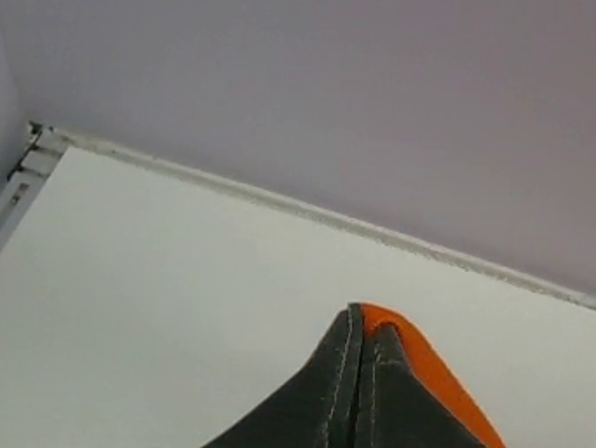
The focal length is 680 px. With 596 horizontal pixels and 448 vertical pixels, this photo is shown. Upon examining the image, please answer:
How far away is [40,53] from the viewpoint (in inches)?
26.53

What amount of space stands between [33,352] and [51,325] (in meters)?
0.028

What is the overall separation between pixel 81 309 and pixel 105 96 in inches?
8.15

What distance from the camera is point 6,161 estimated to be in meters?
0.752

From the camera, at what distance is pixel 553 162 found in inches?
23.05

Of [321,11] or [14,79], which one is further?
[14,79]

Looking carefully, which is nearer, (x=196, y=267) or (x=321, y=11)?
(x=321, y=11)

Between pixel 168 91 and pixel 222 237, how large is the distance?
0.149 metres

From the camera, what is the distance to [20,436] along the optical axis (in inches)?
22.63

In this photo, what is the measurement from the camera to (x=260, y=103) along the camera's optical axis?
640 mm

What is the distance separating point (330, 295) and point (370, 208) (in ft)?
0.338

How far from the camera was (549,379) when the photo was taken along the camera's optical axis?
653 millimetres

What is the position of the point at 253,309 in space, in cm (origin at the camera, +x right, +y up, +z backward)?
(-4.0, -8.1, -65.9)

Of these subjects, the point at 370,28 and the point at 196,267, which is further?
the point at 196,267

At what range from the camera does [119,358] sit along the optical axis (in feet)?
2.035

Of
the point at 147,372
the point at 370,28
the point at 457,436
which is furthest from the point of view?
the point at 147,372

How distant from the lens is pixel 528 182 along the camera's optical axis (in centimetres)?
61.4

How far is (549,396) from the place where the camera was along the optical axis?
64.3 cm

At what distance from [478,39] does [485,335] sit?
0.306 m

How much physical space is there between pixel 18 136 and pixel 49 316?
0.731ft

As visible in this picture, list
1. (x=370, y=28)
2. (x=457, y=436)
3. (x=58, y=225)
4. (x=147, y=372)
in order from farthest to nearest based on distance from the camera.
(x=58, y=225)
(x=147, y=372)
(x=370, y=28)
(x=457, y=436)

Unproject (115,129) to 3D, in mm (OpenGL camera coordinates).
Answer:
(-182, 95, -732)

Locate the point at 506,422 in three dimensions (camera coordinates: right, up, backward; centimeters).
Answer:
(19.8, -18.9, -62.3)
